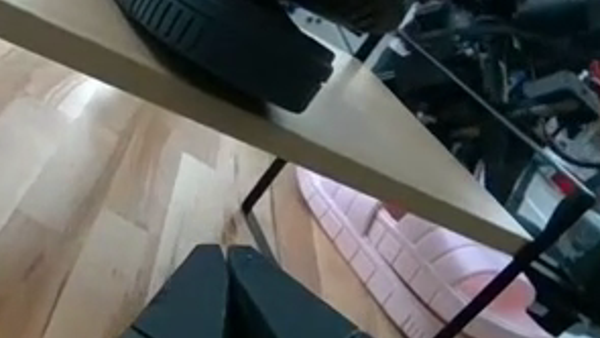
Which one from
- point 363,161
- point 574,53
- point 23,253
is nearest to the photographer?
point 363,161

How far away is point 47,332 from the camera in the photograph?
29.8 cm

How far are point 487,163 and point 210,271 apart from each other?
0.535 metres

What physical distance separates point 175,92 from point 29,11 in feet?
0.185

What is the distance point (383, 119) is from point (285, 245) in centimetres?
18.8

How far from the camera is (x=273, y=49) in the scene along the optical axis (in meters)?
0.217

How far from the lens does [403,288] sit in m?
0.538

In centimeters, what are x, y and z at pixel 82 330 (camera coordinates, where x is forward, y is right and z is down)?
(31.4, -10.8, 8.1)

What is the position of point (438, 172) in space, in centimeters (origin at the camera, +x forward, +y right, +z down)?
(34.6, 6.7, 0.1)

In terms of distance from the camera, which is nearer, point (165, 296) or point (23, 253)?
point (165, 296)

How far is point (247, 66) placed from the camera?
218 mm

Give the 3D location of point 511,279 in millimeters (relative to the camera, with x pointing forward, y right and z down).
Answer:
(351, 102, 55)

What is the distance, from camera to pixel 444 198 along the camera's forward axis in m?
0.310

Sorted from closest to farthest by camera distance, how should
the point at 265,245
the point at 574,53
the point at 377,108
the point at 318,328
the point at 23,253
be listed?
the point at 318,328 → the point at 23,253 → the point at 377,108 → the point at 265,245 → the point at 574,53

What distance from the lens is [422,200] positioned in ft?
0.985

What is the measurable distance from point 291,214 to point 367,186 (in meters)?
0.316

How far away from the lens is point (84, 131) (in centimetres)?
47.8

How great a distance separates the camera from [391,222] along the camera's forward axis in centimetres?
55.9

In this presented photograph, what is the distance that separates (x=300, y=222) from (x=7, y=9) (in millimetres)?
424

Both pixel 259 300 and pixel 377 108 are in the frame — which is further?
pixel 377 108

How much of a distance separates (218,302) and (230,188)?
483mm

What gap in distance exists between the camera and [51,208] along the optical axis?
37.7cm

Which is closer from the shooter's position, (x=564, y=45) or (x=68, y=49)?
(x=68, y=49)
